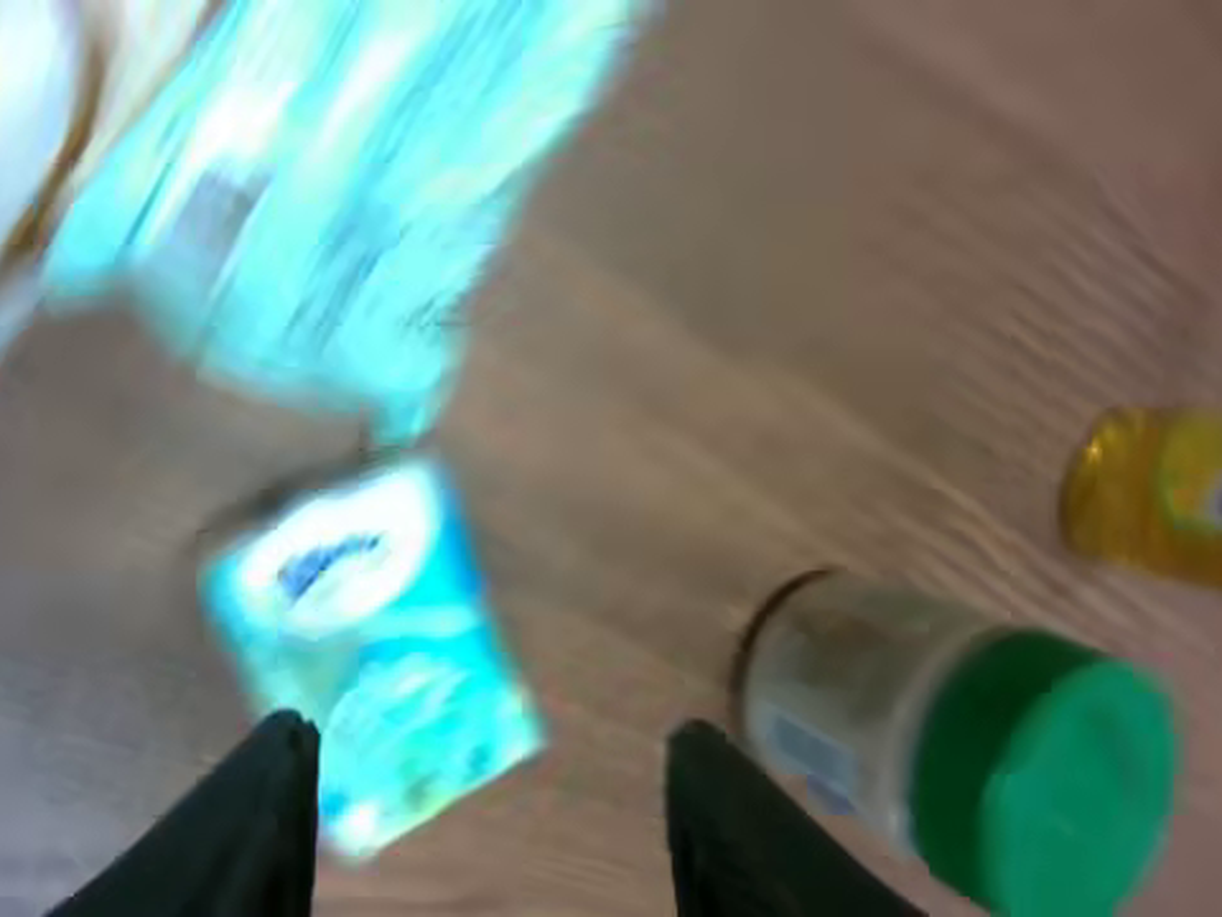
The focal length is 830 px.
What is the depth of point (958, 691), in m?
0.185
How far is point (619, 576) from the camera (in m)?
0.222
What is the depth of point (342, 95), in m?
0.154
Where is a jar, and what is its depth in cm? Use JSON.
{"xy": [966, 729], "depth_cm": 18.0}
